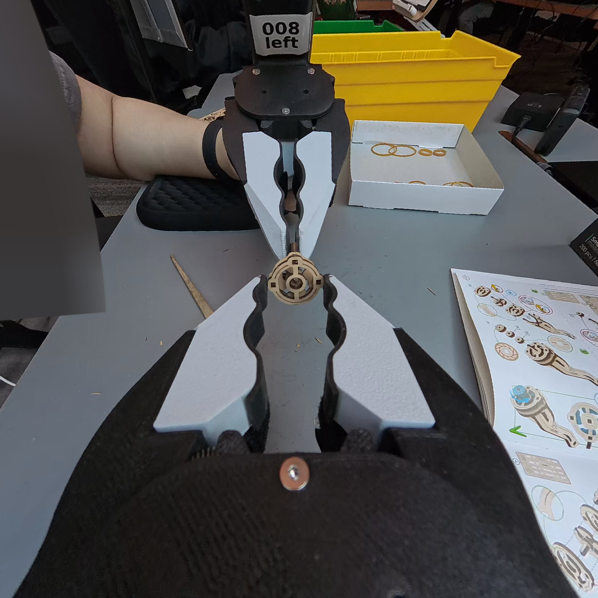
Input: For this image, is point (284, 235) less than 0.09 meters away from the camera? Reply YES or NO.
Output: NO.
Input: Is point (337, 387) or is point (37, 369) the farther one from the camera? Answer in a sentence.
Output: Of point (337, 387) and point (37, 369), the more distant from the viewpoint is point (37, 369).
Input: How far away does point (592, 1) sit from the point where this was shot? Answer in a sentence.
Output: The camera sees point (592, 1) at a depth of 1.383 meters.
Input: Looking at this photo, is point (74, 39) or point (493, 282) farther from where the picture was taken? Answer in a sentence.
Output: Of the two, point (74, 39) and point (493, 282), the farther is point (74, 39).
Input: how far point (284, 235) from point (592, 1)
Answer in a sentence.
Output: The Euclidean distance from point (284, 235) to point (592, 1) measures 2.593 meters.
